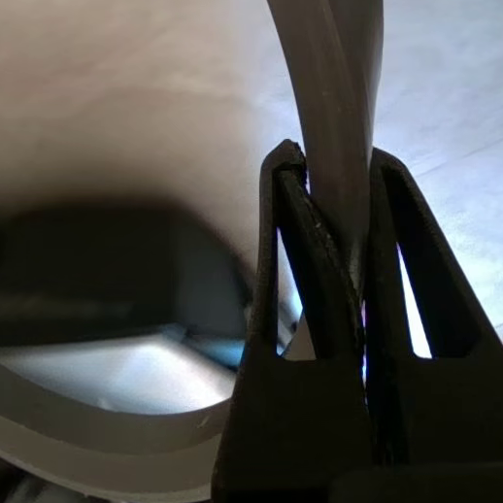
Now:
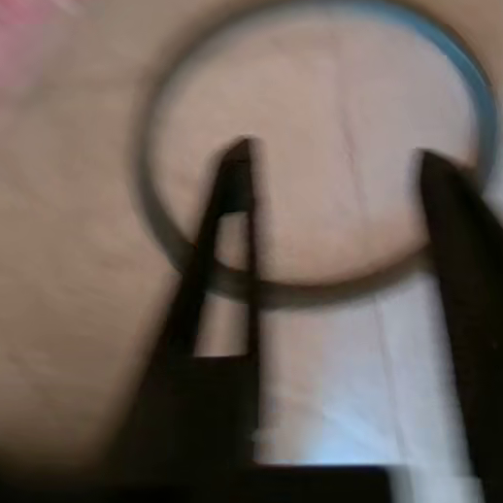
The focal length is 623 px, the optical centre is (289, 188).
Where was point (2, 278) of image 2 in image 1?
out of view
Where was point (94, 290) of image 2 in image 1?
[10, 32]
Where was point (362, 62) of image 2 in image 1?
out of view
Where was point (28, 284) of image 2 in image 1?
out of view
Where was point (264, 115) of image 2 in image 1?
out of view
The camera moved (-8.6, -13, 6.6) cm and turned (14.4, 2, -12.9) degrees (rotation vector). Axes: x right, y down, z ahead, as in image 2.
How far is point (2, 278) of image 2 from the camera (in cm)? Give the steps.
In image 1: out of view, so can't triangulate
Depth by eye ≈ 46.3 cm
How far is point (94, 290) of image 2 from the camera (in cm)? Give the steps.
In image 1: (10, 32)
Lens distortion: small
Without the rotation = (10, 32) rotated by (-14.4, -2, 12.9) degrees = (20, 131)
Disparity in y = 131 − 290 = -159 px
Pixels from centre = 131 − 188 = -57 px
Depth = (focal length × move down − pixels from centre × move ahead) ÷ disparity = (623 × (-13) − (-57) × 6.6) ÷ (-159) = (-8099 − (-376.2)) ÷ (-159) = -7722.8 ÷ (-159) = 48.6 cm
